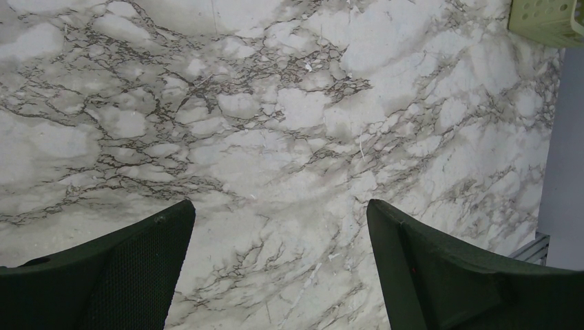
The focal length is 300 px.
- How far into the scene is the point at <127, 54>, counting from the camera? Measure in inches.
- 8.6 inches
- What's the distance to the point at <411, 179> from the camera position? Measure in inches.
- 16.6 inches
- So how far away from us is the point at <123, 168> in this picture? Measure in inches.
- 9.1 inches
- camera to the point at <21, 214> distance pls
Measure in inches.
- 8.0 inches
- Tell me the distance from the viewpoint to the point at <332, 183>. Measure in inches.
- 13.6 inches
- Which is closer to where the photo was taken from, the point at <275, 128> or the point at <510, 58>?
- the point at <275, 128>
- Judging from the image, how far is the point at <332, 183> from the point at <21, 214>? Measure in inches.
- 10.7 inches
